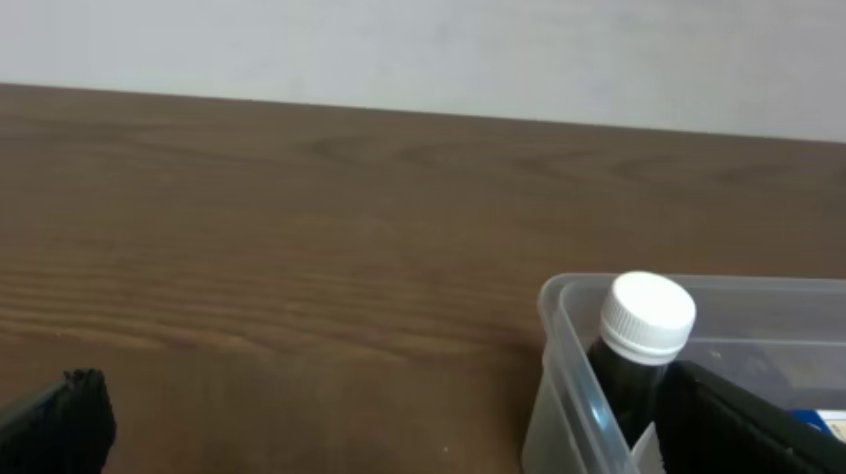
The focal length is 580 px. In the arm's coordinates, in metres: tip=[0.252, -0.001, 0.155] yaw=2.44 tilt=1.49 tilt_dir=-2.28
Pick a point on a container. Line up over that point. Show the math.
Container: at (822, 343)
Where the gripper would land: below the image
Gap right in the image ~ 0.224 m
Gap up in the image ~ 0.132 m
Image right, in the arm's axes = (cos(yaw), sin(yaw)) = (cos(2.44), sin(2.44)) = (-0.764, 0.645)
Image up, in the arm's axes = (-sin(yaw), cos(yaw)) = (-0.645, -0.764)
Move = gap right * image right + gap up * image up = 0.224 * (-0.764, 0.645) + 0.132 * (-0.645, -0.764) = (-0.256, 0.044) m
Target = tip + move = (0.252, -0.001) + (-0.256, 0.044) = (-0.004, 0.043) m
Length of the move = sqrt((-0.256)**2 + 0.044**2) = 0.260 m
Already lined up (within 0.02 m)? 0.260 >= 0.02, so no
